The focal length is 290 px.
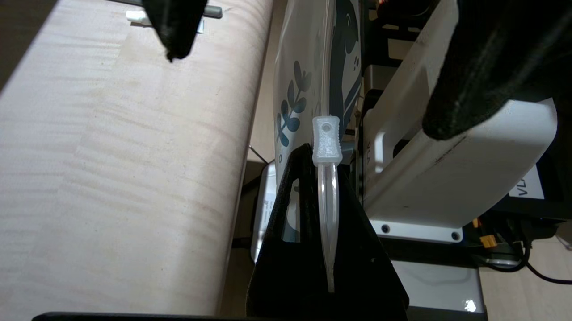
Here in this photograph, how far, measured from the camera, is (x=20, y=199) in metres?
0.22

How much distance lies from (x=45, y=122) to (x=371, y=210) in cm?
35.5

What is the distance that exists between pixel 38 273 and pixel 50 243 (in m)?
0.02

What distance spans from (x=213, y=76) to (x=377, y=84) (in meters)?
0.29

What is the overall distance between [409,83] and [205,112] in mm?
208

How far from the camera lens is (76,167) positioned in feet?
0.75

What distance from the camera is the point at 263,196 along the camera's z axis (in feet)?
2.52

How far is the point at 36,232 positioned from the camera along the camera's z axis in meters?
0.21

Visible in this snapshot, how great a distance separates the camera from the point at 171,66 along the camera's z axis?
0.28m

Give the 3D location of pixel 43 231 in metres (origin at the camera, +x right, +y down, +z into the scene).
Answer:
(-0.179, 0.050, 0.209)

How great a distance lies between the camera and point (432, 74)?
251 millimetres

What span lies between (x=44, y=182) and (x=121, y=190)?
0.191 feet

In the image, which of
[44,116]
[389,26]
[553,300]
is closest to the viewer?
[44,116]

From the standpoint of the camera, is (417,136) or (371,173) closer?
(417,136)

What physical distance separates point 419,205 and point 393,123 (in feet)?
0.36

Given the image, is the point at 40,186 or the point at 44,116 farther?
the point at 44,116

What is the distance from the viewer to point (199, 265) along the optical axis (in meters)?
0.22

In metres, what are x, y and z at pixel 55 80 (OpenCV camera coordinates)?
(-0.208, -0.074, 0.257)

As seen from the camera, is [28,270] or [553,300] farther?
[553,300]

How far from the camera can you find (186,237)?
0.728ft

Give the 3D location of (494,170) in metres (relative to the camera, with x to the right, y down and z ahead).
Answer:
(0.168, 0.006, 0.236)

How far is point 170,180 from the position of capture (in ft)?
0.77

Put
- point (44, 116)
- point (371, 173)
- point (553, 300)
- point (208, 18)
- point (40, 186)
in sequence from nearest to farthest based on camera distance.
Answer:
point (40, 186)
point (44, 116)
point (208, 18)
point (371, 173)
point (553, 300)
